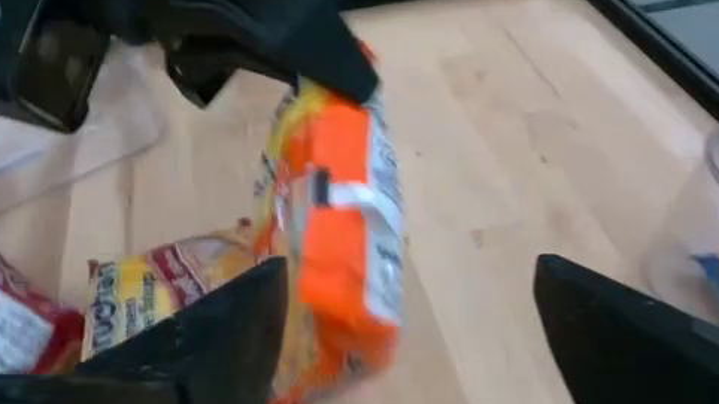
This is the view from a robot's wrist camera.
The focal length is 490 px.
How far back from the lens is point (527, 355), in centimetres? 29 cm.
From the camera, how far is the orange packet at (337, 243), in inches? 5 in.
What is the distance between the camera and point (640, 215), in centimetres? 35 cm.
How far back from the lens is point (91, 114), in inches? 16 in.
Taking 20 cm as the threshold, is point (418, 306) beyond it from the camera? Yes.
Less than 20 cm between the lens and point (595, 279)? Yes.
